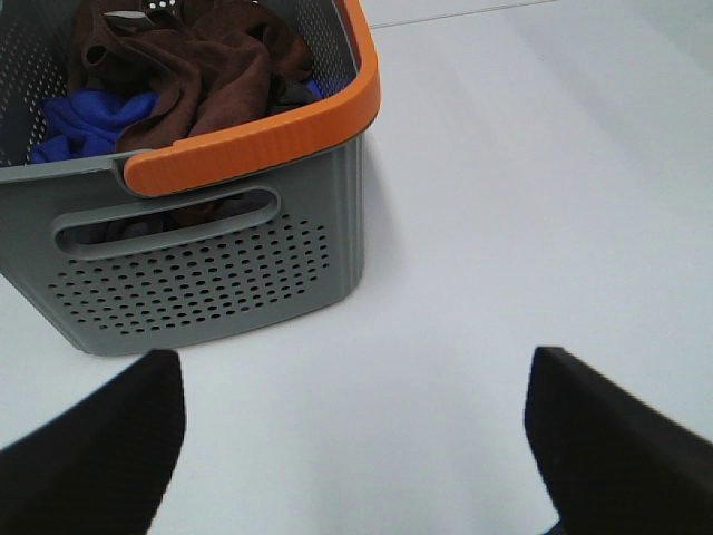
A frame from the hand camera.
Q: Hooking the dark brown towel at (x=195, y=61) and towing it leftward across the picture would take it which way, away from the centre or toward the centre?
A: Away from the centre
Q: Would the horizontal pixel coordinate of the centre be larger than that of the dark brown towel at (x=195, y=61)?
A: Yes
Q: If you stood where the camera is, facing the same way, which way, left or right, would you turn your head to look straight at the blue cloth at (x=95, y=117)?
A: Left
